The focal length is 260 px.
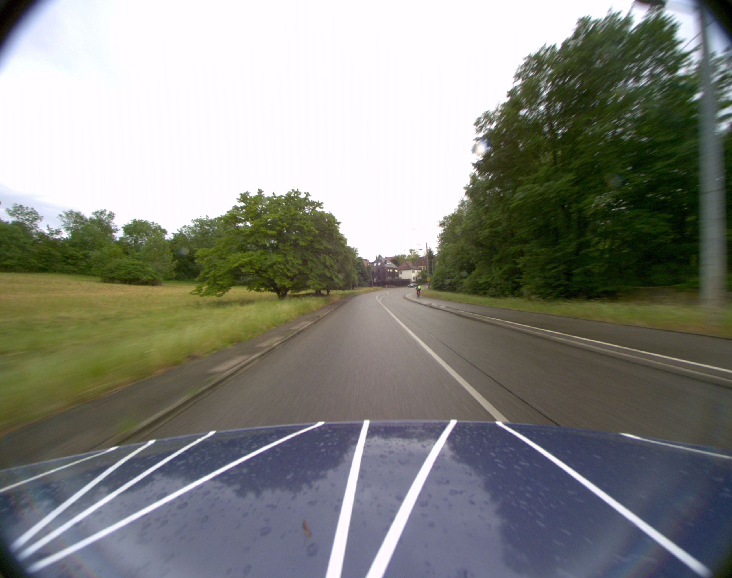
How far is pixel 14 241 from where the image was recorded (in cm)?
4477

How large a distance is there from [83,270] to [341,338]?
76513 mm

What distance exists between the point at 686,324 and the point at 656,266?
31.5ft

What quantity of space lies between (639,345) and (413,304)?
1855 cm

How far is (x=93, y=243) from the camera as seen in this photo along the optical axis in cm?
6296

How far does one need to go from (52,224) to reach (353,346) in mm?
80069

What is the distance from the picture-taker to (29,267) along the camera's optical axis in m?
47.5

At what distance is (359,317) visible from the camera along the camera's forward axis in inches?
590

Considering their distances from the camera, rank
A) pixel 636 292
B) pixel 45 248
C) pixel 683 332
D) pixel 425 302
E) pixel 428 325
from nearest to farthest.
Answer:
pixel 683 332 < pixel 428 325 < pixel 636 292 < pixel 425 302 < pixel 45 248

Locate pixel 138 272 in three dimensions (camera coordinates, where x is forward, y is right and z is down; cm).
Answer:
(4563, -4063, -341)

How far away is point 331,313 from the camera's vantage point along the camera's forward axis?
17.1 metres

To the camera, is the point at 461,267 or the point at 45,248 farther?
the point at 45,248

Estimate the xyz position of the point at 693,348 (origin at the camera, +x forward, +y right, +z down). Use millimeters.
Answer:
(5725, 7255, 1258)

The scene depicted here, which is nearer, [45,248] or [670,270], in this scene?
[670,270]

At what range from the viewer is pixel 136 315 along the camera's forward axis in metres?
15.3

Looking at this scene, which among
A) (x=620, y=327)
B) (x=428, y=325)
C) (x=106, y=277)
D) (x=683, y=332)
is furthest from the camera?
(x=106, y=277)

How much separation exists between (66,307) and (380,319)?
28510 mm

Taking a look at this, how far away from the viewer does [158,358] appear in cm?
500

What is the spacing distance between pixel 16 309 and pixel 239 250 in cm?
1675

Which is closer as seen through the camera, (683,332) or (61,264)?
(683,332)

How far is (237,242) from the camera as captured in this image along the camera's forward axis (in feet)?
81.2

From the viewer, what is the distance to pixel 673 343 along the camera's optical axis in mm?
6172

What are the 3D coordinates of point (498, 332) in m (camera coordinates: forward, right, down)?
(9.26, 4.71, 1.45)
